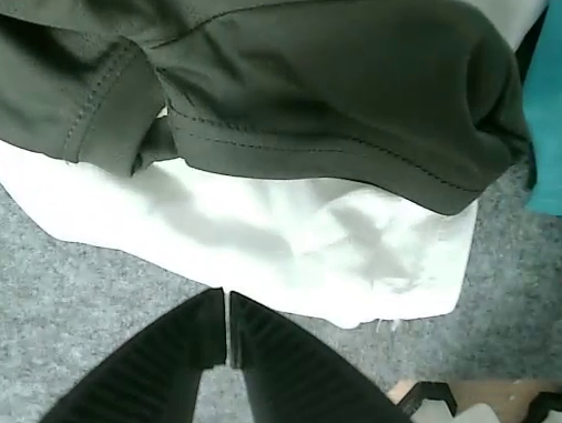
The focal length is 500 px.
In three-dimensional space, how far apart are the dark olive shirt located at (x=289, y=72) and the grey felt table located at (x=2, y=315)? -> 17.8 cm.
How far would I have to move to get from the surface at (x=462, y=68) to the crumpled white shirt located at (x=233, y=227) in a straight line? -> 8.8 cm.
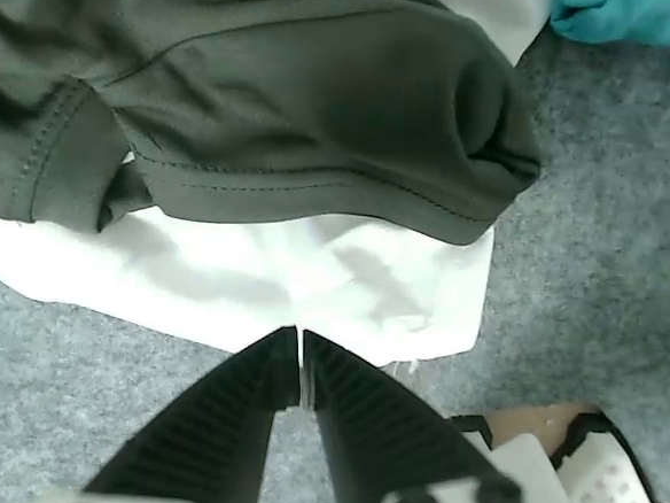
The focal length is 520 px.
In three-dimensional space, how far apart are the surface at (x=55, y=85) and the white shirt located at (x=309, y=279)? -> 8.8 cm.
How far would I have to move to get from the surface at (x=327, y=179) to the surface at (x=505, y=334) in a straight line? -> 10.1 cm.
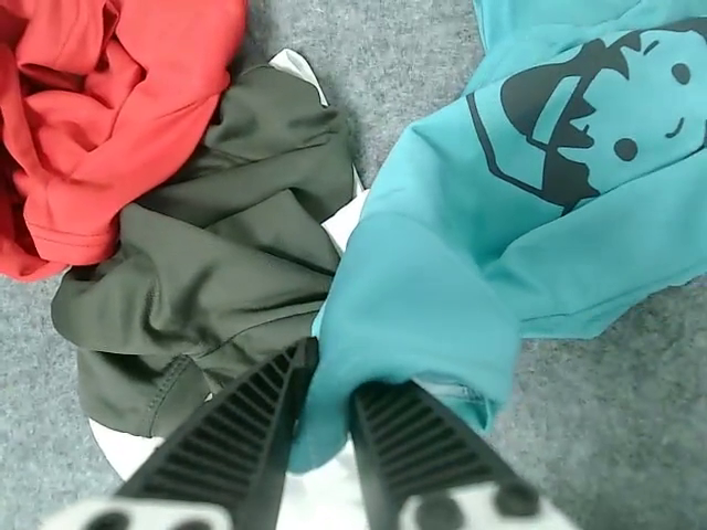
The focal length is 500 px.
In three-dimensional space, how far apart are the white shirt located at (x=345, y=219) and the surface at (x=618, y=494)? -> 18.8 cm.
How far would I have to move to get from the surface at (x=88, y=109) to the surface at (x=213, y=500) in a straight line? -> 25.6 cm.
